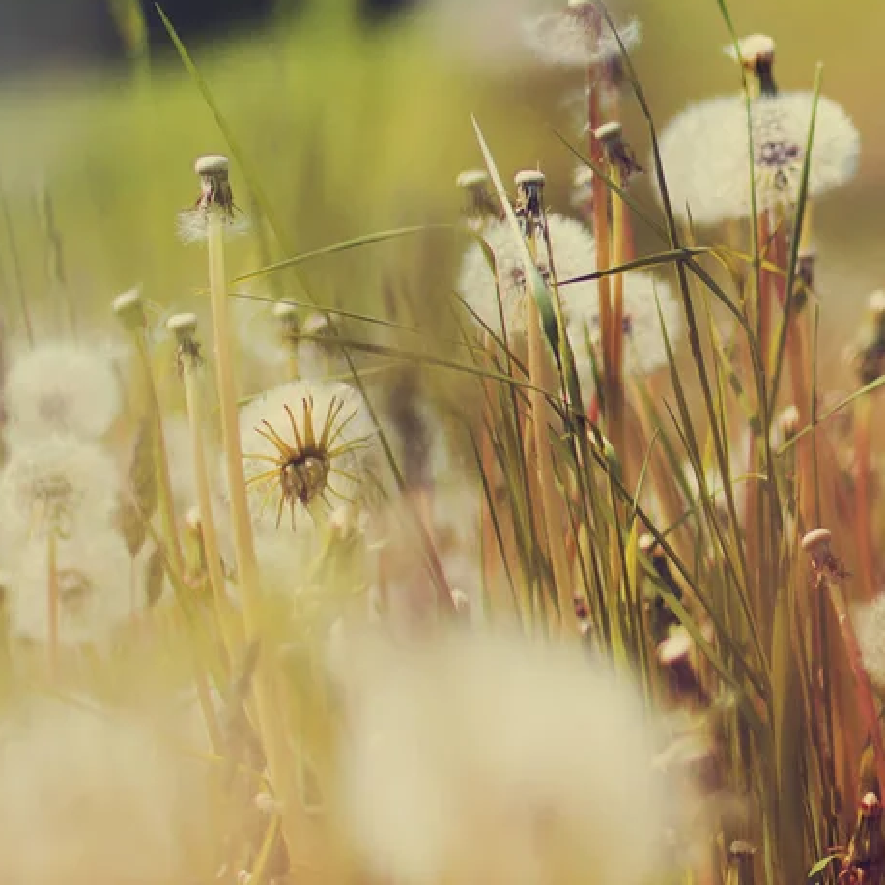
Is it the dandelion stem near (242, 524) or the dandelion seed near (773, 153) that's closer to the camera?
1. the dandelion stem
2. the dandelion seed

1.

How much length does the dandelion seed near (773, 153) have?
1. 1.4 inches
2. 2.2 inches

2.

